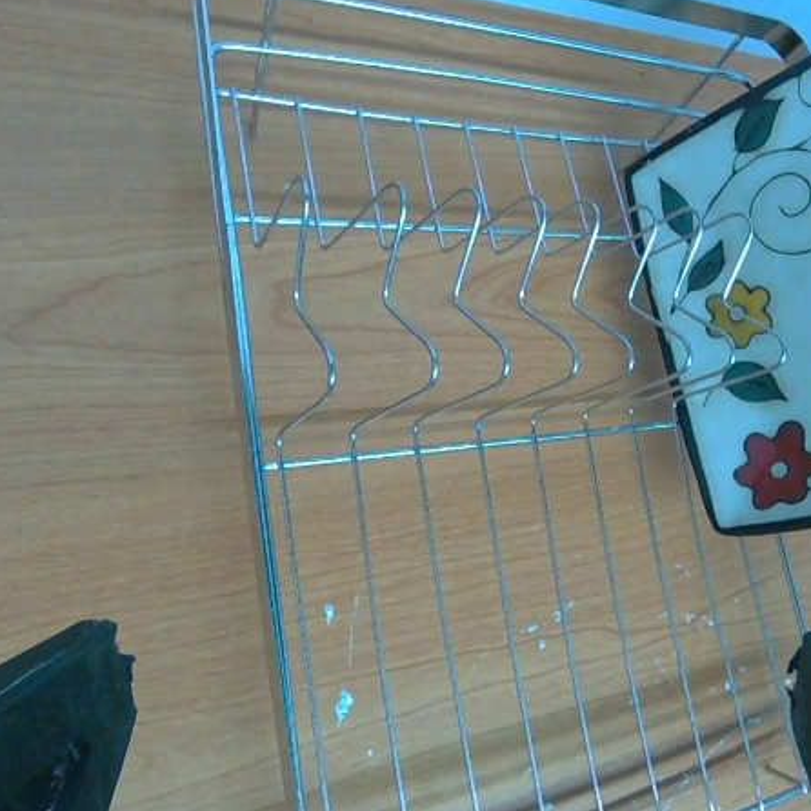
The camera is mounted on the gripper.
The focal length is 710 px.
Coming at the yellow flower seen at column 751, row 302 from the side opposite the gripper: is that from the left or right in the image?
[A] left [B] right
Answer: B
To tow the yellow flower seen at column 751, row 302 further from the centre of the photo, which side of it should the rope be tied to, right or left?
[A] right [B] left
Answer: A
